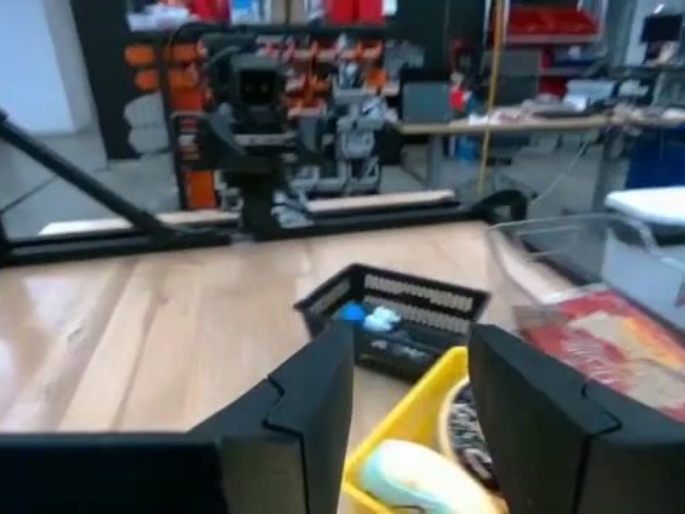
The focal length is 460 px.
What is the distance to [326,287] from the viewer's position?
454mm

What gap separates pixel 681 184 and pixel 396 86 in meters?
1.738

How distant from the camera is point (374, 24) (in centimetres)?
216.8

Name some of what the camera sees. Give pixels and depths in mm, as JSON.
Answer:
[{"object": "yellow basket", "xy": [397, 414], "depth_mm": 286}, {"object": "packet", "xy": [615, 343], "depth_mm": 365}]

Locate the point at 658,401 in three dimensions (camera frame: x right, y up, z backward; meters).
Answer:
(0.225, -0.103, -0.315)

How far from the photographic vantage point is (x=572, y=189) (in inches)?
133.67

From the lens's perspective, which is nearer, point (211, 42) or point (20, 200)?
point (211, 42)

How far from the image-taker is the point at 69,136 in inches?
171.22

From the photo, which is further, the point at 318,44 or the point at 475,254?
the point at 318,44

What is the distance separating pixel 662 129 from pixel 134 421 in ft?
10.227

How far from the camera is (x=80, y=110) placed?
4.213 m

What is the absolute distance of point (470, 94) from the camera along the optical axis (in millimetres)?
2670

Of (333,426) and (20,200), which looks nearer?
(333,426)

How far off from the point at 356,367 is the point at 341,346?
1.114 feet

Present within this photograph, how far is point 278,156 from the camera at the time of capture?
21.09 inches

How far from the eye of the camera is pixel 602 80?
2677 mm

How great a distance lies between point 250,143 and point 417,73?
75.37 inches

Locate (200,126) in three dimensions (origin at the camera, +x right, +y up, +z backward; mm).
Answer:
(-144, 133, -478)
